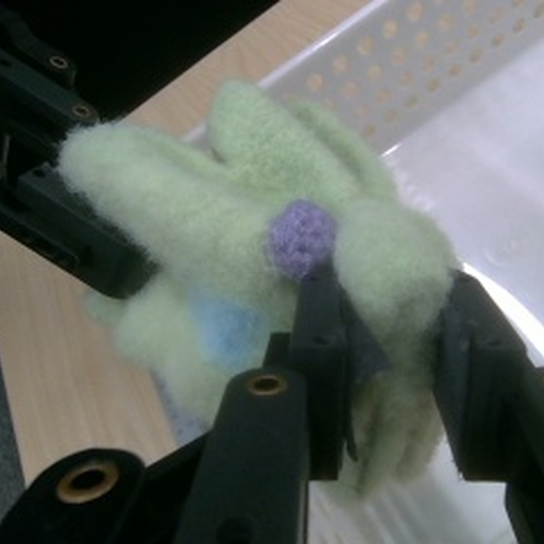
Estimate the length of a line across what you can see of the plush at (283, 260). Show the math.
Real size ~ 7.0 cm
Endpoints: (168, 389), (377, 156)
Size in the image = sqrt((377 - 168)**2 + (389 - 156)**2) = 313 px
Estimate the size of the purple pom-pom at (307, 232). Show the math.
Real size ~ 1.3 cm
Endpoints: (276, 264), (326, 214)
Size in the image = sqrt((326 - 276)**2 + (264 - 214)**2) = 71 px
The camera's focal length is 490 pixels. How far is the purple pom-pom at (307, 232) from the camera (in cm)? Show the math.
Distance = focal length * real size / size in the image = 490 * 1.3 / 71 = 9.0 cm
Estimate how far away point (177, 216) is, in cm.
9.2
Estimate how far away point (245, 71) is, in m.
0.373
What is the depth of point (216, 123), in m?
0.099
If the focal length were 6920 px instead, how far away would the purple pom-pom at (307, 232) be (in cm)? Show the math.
Distance = focal length * real size / size in the image = 6920 * 1.3 / 71 = 126.7 cm
